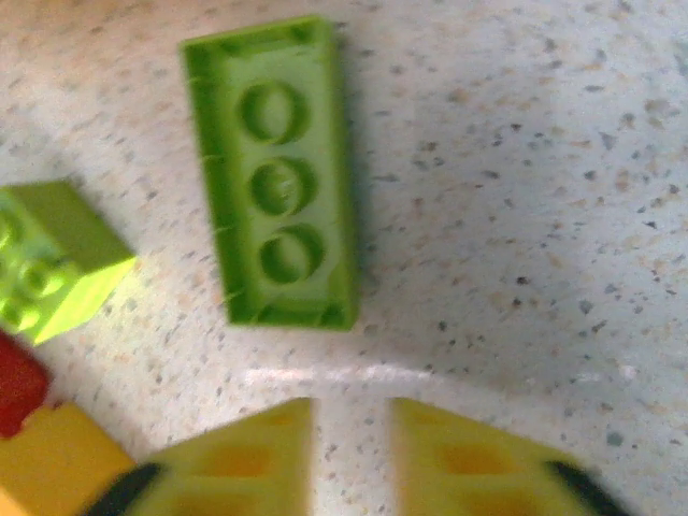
long green brick pixel	(x=277, y=177)
lens-to-spot at pixel (x=34, y=199) distance	10.9 cm
small green brick position in the image	(x=54, y=259)
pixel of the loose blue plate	not found
